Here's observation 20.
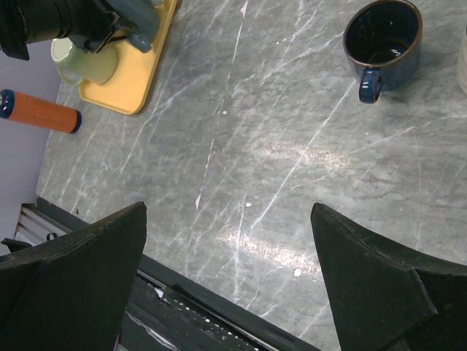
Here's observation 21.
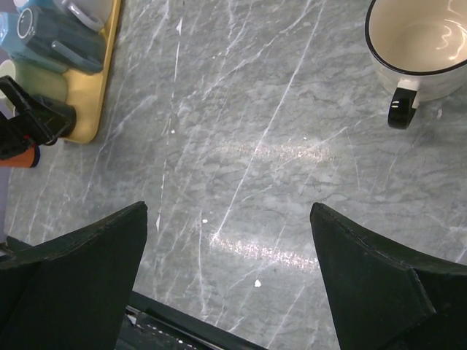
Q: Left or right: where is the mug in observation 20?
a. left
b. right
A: b
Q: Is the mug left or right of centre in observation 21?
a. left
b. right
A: b
